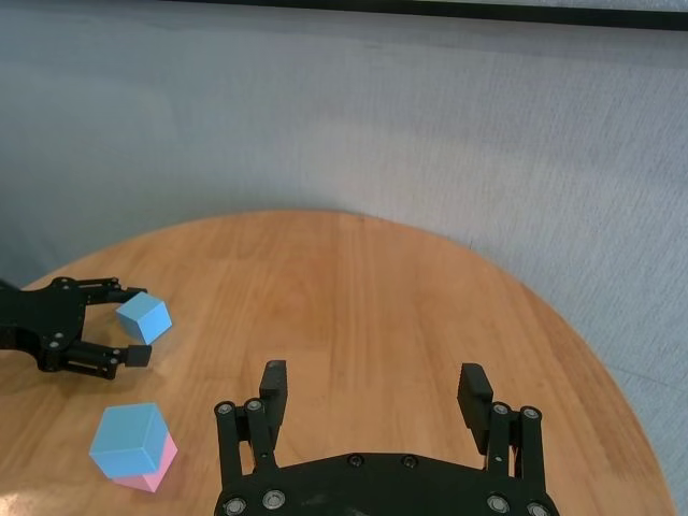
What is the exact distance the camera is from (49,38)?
67.6cm

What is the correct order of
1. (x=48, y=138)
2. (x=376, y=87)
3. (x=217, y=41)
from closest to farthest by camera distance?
1. (x=376, y=87)
2. (x=217, y=41)
3. (x=48, y=138)

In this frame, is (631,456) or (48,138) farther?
(48,138)

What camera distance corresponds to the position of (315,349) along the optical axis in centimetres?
37.4

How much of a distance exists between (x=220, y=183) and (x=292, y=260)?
0.264 metres

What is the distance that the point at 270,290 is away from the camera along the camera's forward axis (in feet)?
1.437

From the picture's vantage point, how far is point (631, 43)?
334 millimetres

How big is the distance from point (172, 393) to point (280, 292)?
0.142m

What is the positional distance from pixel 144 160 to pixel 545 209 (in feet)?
2.103

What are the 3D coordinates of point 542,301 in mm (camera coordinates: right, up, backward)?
(196, -40, -416)

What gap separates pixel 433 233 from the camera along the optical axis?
0.519 metres

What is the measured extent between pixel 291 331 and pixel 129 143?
537mm

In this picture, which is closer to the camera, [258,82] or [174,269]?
[174,269]

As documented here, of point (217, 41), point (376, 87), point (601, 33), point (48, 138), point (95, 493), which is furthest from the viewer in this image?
point (48, 138)

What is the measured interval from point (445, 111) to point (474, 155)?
5.5 centimetres

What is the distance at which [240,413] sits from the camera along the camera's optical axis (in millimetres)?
139

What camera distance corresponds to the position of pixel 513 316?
40.1cm

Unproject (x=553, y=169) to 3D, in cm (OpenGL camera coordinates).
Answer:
(20.5, 8.9, -41.3)

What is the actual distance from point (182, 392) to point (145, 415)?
84 millimetres

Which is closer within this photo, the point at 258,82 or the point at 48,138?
the point at 258,82

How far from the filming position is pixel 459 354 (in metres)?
0.366

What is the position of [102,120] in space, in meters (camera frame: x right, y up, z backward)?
(-0.419, 0.242, -0.729)

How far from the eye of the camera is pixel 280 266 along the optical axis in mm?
472
